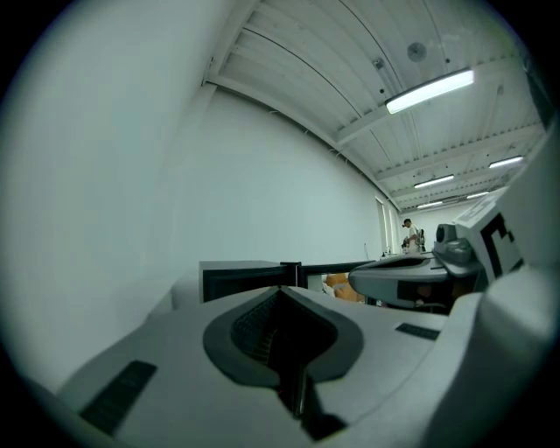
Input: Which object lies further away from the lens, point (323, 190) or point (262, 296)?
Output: Point (323, 190)
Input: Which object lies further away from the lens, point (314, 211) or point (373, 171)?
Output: Point (373, 171)
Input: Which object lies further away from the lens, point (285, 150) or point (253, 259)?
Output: Point (285, 150)
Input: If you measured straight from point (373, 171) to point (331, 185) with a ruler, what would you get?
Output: About 1.73 m
